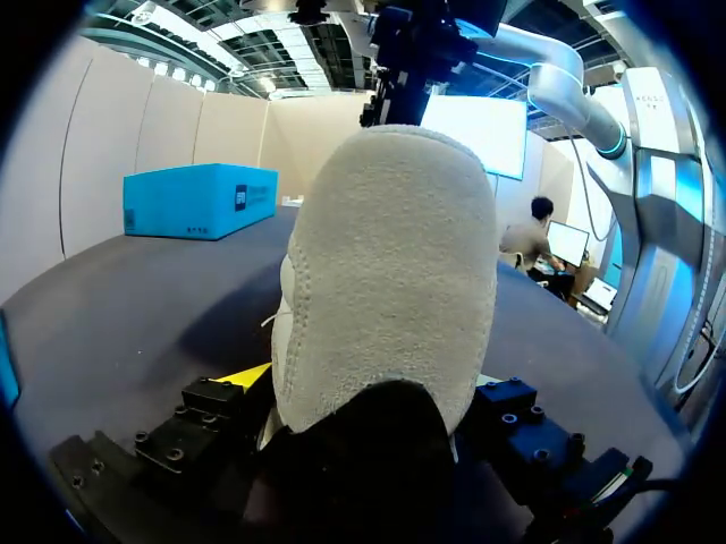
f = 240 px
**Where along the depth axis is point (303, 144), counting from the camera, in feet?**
7.2 ft

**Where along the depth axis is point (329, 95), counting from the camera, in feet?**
6.5 ft

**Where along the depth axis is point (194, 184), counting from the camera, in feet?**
1.1 ft

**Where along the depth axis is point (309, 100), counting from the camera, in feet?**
6.6 ft

